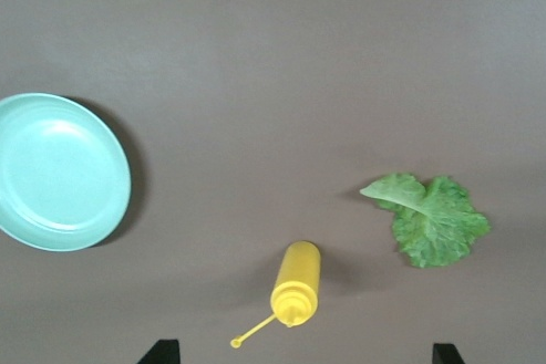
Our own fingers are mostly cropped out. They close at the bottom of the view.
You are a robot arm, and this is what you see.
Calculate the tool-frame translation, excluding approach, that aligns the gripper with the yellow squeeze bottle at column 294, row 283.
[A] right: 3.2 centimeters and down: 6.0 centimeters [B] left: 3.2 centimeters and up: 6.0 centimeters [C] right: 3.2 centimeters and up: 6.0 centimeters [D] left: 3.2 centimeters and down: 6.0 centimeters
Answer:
D
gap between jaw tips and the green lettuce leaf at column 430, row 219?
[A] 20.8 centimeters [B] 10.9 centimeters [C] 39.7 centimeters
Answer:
C
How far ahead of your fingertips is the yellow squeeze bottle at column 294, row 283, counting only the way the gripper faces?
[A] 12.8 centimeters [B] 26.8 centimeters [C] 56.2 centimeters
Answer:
B
